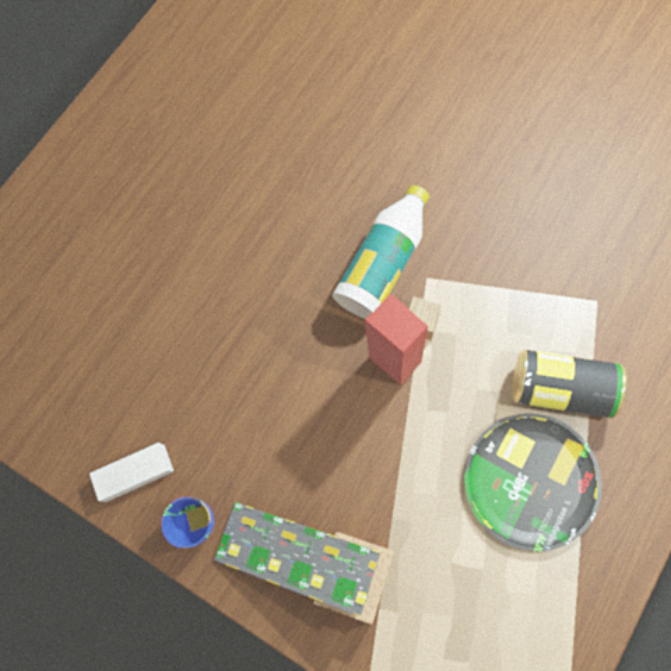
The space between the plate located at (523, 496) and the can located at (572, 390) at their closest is 1.0 cm.
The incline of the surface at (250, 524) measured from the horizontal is 18°.
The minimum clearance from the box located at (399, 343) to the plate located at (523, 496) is 11.4 cm.
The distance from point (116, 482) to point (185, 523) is 9.5 cm.
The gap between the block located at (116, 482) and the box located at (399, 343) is 27.6 cm.
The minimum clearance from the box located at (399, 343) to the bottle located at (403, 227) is 2.1 cm.
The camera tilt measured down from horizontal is 73°.
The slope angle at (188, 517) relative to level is 1°.
